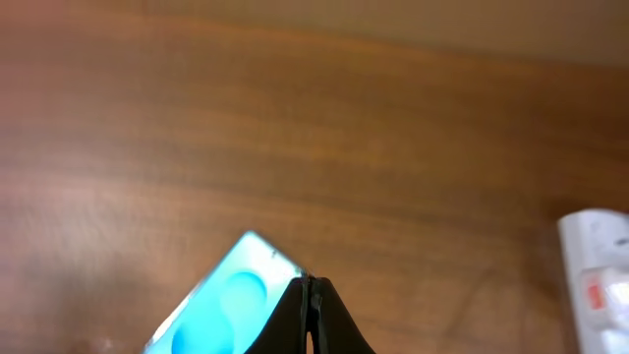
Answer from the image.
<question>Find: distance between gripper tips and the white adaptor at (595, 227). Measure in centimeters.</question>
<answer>roughly 32.9 cm</answer>
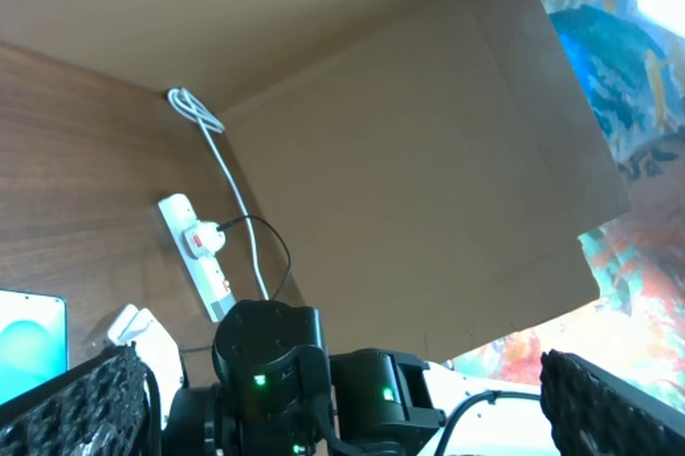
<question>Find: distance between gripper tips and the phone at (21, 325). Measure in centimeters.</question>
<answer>roughly 38.2 cm</answer>
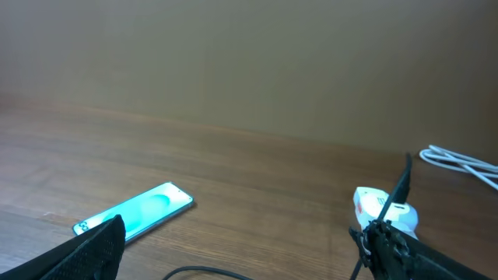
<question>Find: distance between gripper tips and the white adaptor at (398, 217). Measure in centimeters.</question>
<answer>roughly 29.2 cm</answer>
